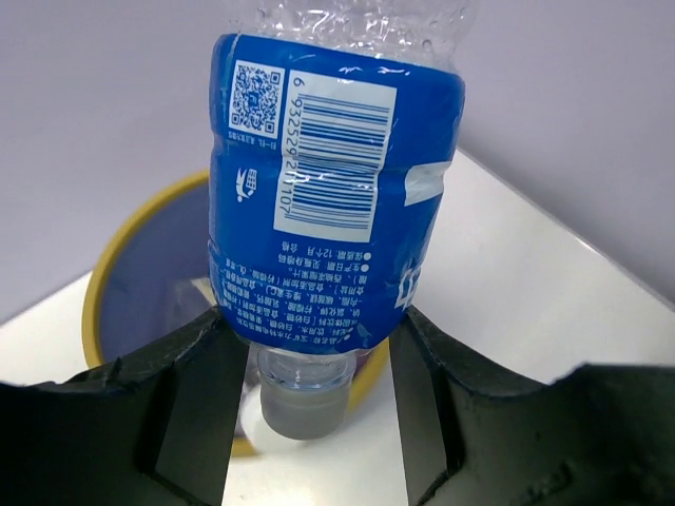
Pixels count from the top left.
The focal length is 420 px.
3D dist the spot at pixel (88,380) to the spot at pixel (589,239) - 751 millimetres
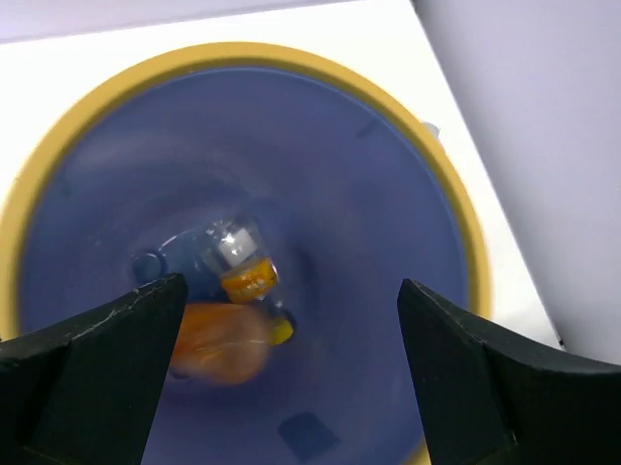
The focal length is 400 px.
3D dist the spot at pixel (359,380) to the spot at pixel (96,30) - 464 millimetres
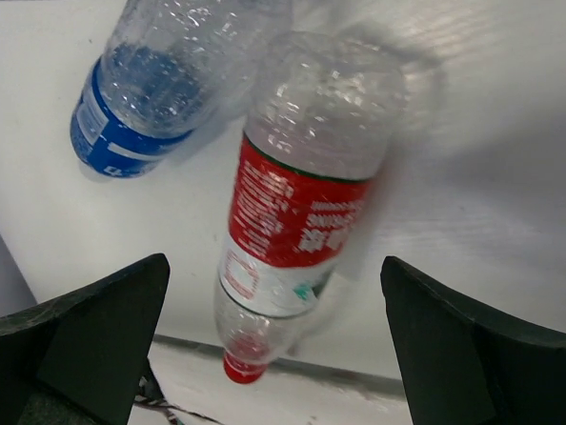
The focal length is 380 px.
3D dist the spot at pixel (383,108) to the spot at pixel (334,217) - 48 millimetres
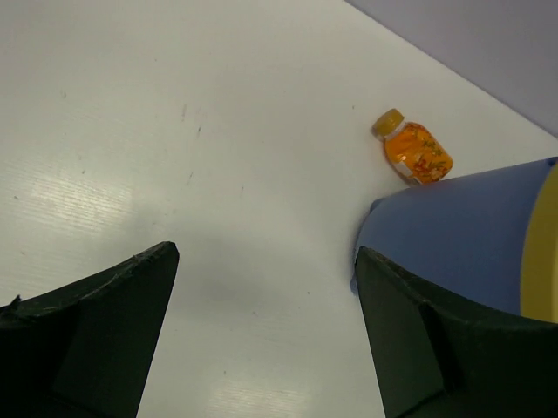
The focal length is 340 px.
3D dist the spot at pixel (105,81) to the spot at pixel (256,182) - 200 millimetres
